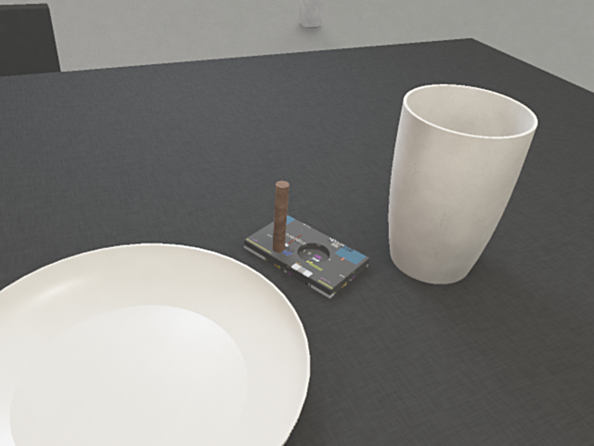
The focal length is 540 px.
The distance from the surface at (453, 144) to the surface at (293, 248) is 6 in.
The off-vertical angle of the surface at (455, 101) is 0 degrees.
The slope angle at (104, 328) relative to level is 0 degrees.
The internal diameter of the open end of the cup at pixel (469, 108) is 4 in.
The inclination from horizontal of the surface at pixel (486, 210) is 87 degrees.
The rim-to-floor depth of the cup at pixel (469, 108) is 5 in.
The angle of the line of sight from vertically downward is 55 degrees.
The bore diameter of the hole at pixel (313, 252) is 1 in.
